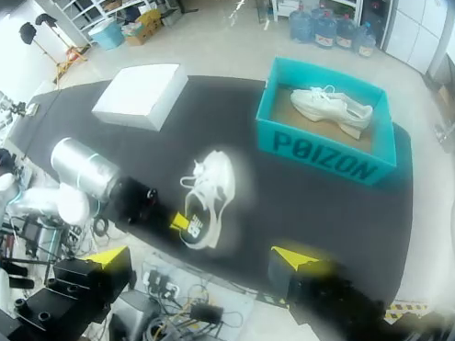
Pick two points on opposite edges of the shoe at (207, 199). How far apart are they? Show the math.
Real span ≈ 13.5 cm
Endpoints: (185, 199), (232, 199)
Apparent span = 232 − 185 = 47 px
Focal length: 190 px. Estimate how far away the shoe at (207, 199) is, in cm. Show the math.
Distance from the camera = focal length × real span / apparent span = 190 × 13.5 / 47 = 54.6 cm
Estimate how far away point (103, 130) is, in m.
0.84
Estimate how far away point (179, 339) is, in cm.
95.0
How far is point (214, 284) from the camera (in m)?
1.08
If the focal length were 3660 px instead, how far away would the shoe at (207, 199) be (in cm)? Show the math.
Distance from the camera = focal length × real span / apparent span = 3660 × 13.5 / 47 = 1051.3 cm
